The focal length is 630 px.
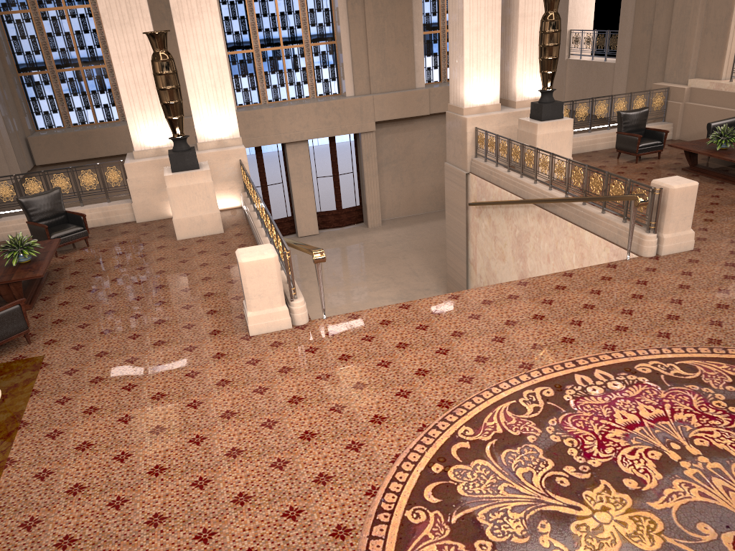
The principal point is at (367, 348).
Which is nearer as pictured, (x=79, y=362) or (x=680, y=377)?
(x=680, y=377)

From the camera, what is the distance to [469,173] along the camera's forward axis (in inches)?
461

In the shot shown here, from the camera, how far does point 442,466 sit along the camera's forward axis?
445 cm

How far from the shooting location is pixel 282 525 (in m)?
4.05

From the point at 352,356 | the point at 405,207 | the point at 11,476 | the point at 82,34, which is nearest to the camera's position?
the point at 11,476

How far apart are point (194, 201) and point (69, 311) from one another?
8.98 feet

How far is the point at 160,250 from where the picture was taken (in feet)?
30.1

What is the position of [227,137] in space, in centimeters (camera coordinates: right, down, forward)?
(-235, -352, 1057)

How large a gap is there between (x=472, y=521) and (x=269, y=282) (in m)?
3.34

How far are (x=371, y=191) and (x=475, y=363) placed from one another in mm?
13590

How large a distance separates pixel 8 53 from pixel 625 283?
15437 mm

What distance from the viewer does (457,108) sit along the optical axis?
11682 mm

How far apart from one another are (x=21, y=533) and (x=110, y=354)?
8.14 ft

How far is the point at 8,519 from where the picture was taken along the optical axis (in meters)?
4.32

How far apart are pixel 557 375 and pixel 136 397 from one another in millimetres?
3667

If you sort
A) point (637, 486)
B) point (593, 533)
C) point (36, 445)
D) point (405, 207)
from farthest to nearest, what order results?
point (405, 207) > point (36, 445) > point (637, 486) > point (593, 533)

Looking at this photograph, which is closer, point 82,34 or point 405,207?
point 82,34

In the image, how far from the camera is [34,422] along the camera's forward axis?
5.37 metres

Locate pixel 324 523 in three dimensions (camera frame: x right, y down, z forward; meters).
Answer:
(-0.27, 1.12, 4.04)

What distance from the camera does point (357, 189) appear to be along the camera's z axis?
18.7 metres

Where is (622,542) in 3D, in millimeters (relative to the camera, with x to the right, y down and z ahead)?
(1502, 1142, 3721)

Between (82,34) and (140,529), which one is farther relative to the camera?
(82,34)

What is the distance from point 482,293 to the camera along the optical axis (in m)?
6.93
